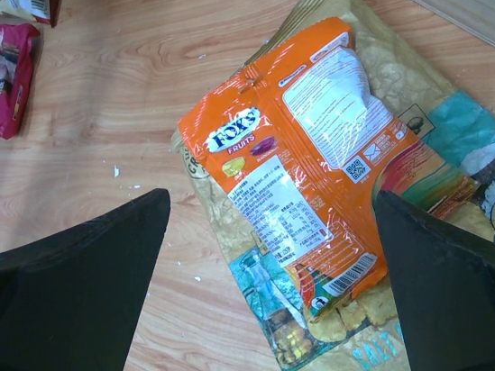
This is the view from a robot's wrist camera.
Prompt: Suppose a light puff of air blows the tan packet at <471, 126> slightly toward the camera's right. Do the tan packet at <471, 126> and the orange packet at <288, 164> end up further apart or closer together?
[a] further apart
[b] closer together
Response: [a] further apart

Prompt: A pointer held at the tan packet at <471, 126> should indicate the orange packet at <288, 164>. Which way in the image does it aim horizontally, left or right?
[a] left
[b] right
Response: [a] left

